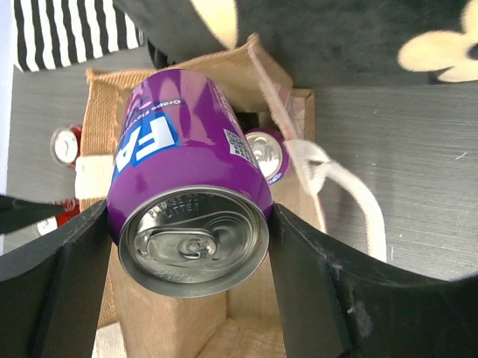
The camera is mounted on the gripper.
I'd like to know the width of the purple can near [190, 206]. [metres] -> ~0.060 m
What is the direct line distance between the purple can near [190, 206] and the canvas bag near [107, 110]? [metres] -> ~0.211 m
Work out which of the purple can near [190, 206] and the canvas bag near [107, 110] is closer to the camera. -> the purple can
